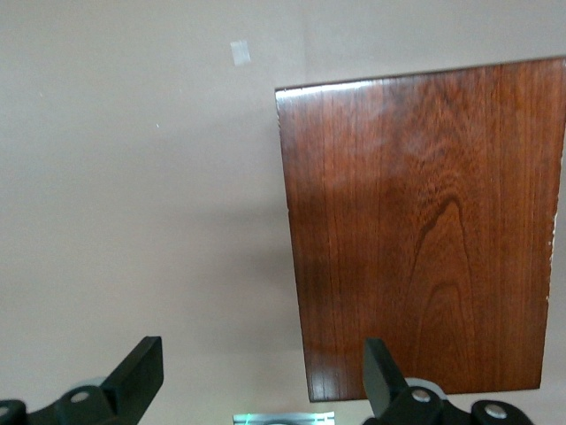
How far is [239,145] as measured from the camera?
0.527 meters

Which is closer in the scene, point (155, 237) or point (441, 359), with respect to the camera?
point (441, 359)

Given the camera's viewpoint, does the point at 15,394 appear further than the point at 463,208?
Yes

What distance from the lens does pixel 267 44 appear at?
487 millimetres

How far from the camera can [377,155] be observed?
1.045 ft

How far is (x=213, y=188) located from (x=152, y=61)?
0.204 meters

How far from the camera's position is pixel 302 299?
36.1cm

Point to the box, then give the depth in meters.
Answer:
(425, 229), 0.335 meters

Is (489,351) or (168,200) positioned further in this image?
(168,200)

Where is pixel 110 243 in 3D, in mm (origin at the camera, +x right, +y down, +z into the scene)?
(-298, 47, 579)

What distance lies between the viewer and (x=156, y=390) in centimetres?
14.2

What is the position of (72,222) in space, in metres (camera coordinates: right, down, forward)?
(-0.358, 0.011, 0.572)

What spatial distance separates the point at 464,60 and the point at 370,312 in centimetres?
38.1

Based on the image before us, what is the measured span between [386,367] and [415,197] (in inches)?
9.26

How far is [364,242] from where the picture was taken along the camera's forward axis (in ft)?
1.119

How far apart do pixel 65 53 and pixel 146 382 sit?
1.799ft

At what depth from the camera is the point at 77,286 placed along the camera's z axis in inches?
23.74

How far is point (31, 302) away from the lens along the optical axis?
0.616 meters
